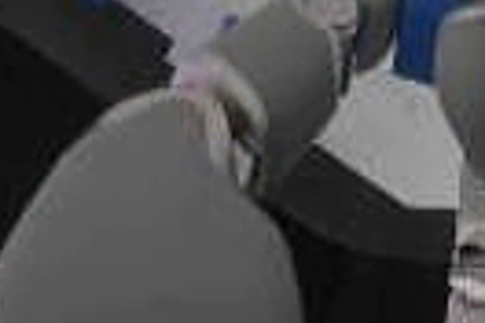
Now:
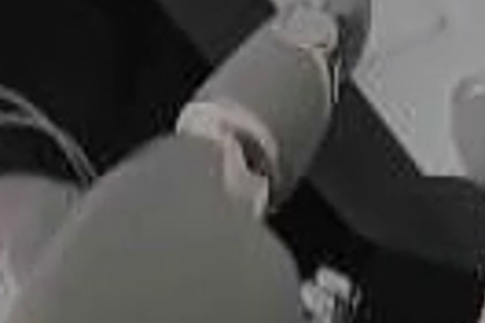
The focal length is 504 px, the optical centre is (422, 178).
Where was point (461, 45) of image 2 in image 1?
[434, 121]
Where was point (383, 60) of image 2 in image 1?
[350, 134]
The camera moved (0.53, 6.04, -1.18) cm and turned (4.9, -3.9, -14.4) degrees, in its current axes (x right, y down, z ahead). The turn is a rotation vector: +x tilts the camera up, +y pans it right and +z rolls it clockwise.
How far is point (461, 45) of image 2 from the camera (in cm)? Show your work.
Match in image 1: (434, 121)
Lens distortion: too large to triangulate
Depth ≈ 26.9 cm
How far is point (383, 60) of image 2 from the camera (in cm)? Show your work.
Match in image 1: (350, 134)
Lens distortion: too large to triangulate
Depth ≈ 33.5 cm
